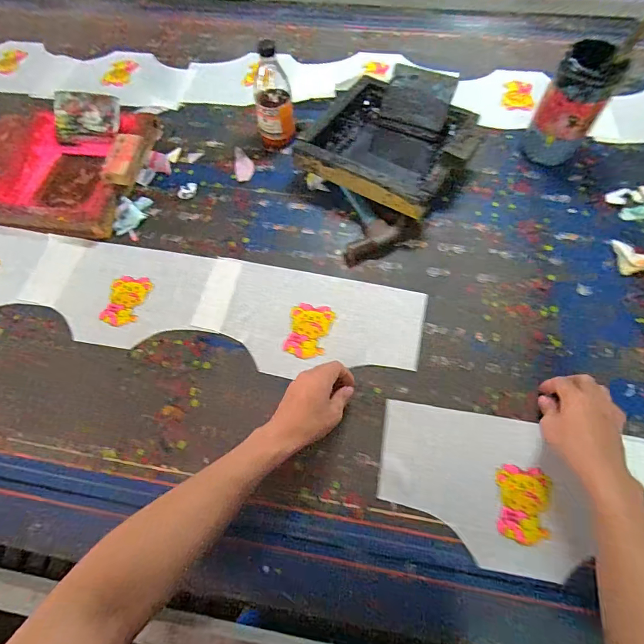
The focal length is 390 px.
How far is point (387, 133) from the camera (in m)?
0.666
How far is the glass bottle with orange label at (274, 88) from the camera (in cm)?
69.6
